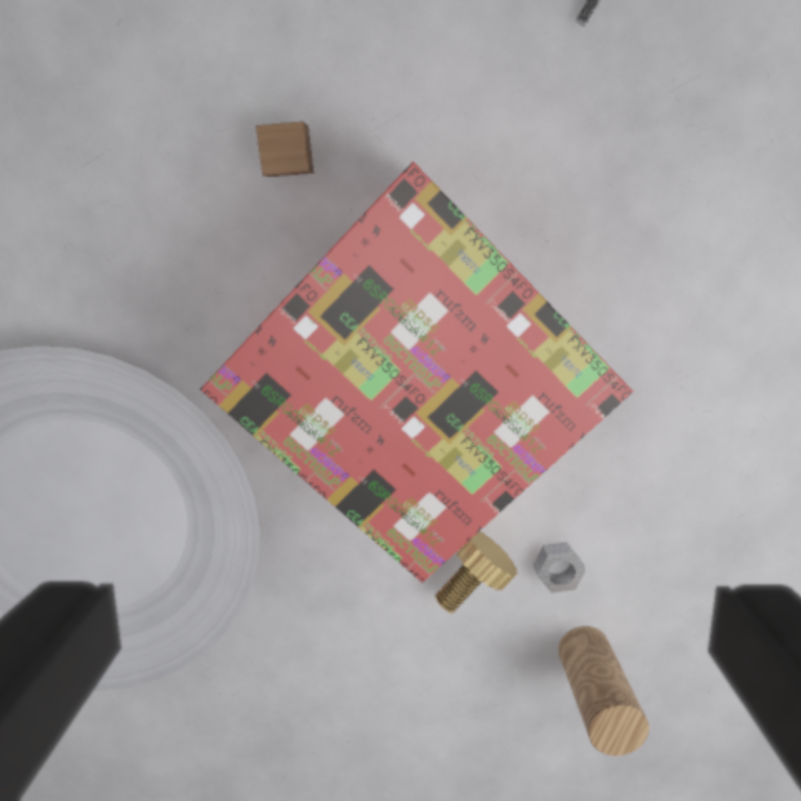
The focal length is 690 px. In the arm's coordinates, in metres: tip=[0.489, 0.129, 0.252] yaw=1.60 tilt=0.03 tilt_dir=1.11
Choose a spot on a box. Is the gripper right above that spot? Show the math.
Box: at (416, 377)
Where the gripper would land: (399, 343)
Gap right in the image ≈ 0.007 m
Gap up in the image ≈ -0.015 m
Image right, in the arm's axes = (cos(yaw), sin(yaw)) = (cos(1.60), sin(1.60)) = (-0.029, 1.000)
Image up, in the arm's axes = (-sin(yaw), cos(yaw)) = (-1.000, -0.029)
Move = gap right × image right + gap up × image up = 0.007 × (-0.029, 1.000) + (-0.015) × (-1.000, -0.029) = (0.015, 0.007) m
Goal = tip + move = (0.489, 0.129) + (0.015, 0.007) = (0.504, 0.136) m
Distance to move = √(0.015² + 0.007²) = 0.017 m
Lined up (within 0.02 m)? 0.017 < 0.02, so yes
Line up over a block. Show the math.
Block: at (284, 149)
Where the gripper would land: (399, 343)
Gap right in the image ≈ -0.056 m
Gap up in the image ≈ 0.083 m
Image right, in the arm's axes = (cos(yaw), sin(yaw)) = (cos(1.60), sin(1.60)) = (-0.029, 1.000)
Image up, in the arm's axes = (-sin(yaw), cos(yaw)) = (-1.000, -0.029)
Move = gap right × image right + gap up × image up = -0.056 × (-0.029, 1.000) + 0.083 × (-1.000, -0.029) = (-0.081, -0.058) m
Goal = tip + move = (0.489, 0.129) + (-0.081, -0.058) = (0.408, 0.071) m
Distance to move = √((-0.081)² + (-0.058)²) = 0.100 m
Lined up already (within 0.02 m)? 0.100 ≥ 0.02, so no
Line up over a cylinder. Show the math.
Cylinder: at (603, 691)
Where the gripper would land: (399, 343)
Gap right in the image ≈ 0.113 m
Gap up in the image ≈ -0.202 m
Image right, in the arm's axes = (cos(yaw), sin(yaw)) = (cos(1.60), sin(1.60)) = (-0.029, 1.000)
Image up, in the arm's axes = (-sin(yaw), cos(yaw)) = (-1.000, -0.029)
Move = gap right × image right + gap up × image up = 0.113 × (-0.029, 1.000) + (-0.202) × (-1.000, -0.029) = (0.199, 0.119) m
Goal = tip + move = (0.489, 0.129) + (0.199, 0.119) = (0.688, 0.248) m
Distance to move = √(0.199² + 0.119²) = 0.232 m
Lined up already (within 0.02 m)? 0.232 ≥ 0.02, so no
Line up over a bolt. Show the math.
Bolt: at (476, 568)
Where the gripper would land: (399, 343)
Gap right in the image ≈ 0.044 m
Gap up in the image ≈ -0.139 m
Image right, in the arm's axes = (cos(yaw), sin(yaw)) = (cos(1.60), sin(1.60)) = (-0.029, 1.000)
Image up, in the arm's axes = (-sin(yaw), cos(yaw)) = (-1.000, -0.029)
Move = gap right × image right + gap up × image up = 0.044 × (-0.029, 1.000) + (-0.139) × (-1.000, -0.029) = (0.138, 0.048) m
Goal = tip + move = (0.489, 0.129) + (0.138, 0.048) = (0.627, 0.177) m
Distance to move = √(0.138² + 0.048²) = 0.146 m
Lined up already (within 0.02 m)? 0.146 ≥ 0.02, so no
